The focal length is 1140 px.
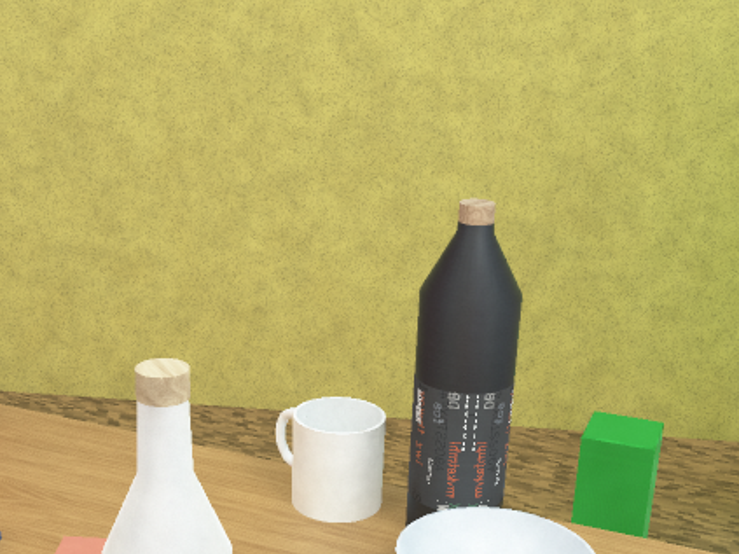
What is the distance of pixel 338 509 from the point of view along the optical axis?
106.1 centimetres

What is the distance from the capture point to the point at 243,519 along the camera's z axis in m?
1.061

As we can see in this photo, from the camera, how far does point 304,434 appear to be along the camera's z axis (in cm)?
105.3

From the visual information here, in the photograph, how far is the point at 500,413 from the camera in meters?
0.999

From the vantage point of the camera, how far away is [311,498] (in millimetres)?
1065

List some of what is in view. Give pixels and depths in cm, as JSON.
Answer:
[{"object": "mug", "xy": [334, 460], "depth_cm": 104.7}]

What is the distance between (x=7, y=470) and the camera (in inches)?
44.66

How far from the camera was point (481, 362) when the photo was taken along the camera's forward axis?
97.3cm
